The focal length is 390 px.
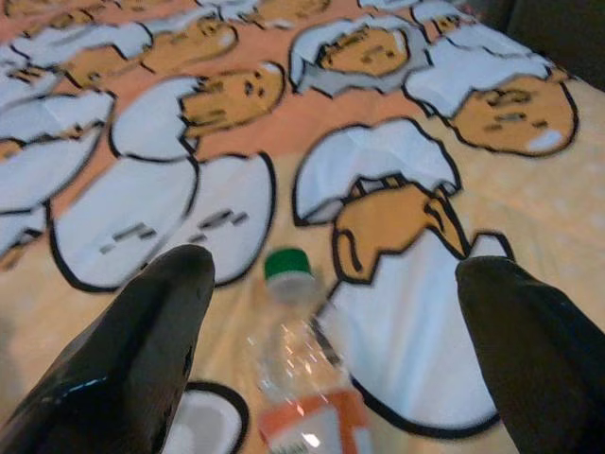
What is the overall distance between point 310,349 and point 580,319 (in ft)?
0.506

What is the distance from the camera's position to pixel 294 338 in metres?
0.211

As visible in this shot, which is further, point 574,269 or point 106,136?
point 106,136

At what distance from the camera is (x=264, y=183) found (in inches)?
11.72

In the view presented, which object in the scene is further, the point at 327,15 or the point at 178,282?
the point at 327,15

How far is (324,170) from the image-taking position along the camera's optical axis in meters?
0.304

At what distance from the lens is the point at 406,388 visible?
195 mm

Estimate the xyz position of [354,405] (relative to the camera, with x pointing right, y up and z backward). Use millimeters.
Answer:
(23, -84, -180)

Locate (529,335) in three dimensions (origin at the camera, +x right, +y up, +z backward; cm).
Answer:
(4.2, -2.0, -7.1)

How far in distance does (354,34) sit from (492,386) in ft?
1.532

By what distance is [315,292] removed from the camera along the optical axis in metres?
0.231

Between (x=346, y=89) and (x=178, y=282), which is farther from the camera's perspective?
(x=346, y=89)

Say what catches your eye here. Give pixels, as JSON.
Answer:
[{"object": "clear plastic bottle", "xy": [294, 364]}]

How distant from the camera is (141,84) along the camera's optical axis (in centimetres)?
41.9

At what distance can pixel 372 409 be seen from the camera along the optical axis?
0.627 ft

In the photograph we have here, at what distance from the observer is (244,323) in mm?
219

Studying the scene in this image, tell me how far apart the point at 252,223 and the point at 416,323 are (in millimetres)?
126

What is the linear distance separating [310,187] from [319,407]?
0.526ft
